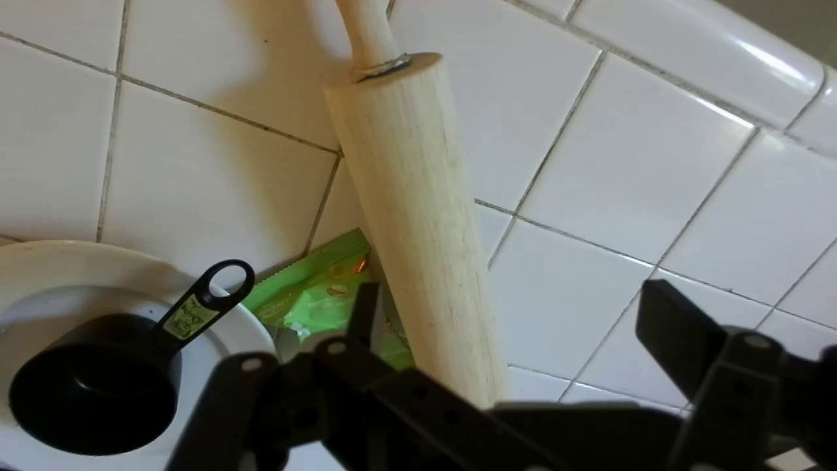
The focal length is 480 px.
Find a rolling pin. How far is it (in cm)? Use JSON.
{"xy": [390, 99], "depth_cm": 19.9}
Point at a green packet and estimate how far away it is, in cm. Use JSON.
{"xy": [301, 301], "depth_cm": 28.7}
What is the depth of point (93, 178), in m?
0.259
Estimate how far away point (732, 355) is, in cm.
10.8
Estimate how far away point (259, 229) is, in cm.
28.2
